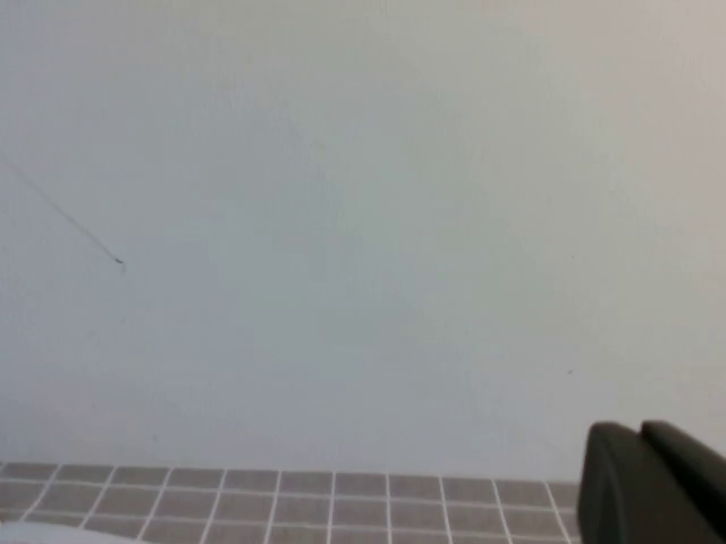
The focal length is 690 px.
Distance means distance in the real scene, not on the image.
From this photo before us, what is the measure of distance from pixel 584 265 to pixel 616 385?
0.119 meters

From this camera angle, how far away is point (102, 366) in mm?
595

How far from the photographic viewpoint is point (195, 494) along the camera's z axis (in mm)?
590

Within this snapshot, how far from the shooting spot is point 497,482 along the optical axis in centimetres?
63.5

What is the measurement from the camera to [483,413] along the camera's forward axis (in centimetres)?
61.4

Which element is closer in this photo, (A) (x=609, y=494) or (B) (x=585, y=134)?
(A) (x=609, y=494)

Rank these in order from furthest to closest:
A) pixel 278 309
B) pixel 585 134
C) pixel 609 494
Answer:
pixel 278 309, pixel 585 134, pixel 609 494

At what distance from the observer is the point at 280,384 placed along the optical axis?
0.604 m

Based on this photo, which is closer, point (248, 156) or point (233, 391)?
point (248, 156)

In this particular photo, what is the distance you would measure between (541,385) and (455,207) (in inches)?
7.13

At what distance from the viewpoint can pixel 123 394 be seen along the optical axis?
1.983 ft

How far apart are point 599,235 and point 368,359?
0.711 ft

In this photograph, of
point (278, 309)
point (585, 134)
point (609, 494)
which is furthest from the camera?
point (278, 309)

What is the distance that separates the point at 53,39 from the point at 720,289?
0.555 m

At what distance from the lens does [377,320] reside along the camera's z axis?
584 millimetres

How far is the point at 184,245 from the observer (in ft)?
1.842

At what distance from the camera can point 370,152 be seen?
0.534m

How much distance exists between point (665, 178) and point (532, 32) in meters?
0.155

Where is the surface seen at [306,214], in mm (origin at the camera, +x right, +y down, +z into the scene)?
(-43, -58, 551)

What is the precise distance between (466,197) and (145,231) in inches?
10.20

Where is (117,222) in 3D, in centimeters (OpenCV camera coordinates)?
(-19.5, -5.2, 55.4)

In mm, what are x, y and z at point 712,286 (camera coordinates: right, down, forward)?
(289, -1, 569)
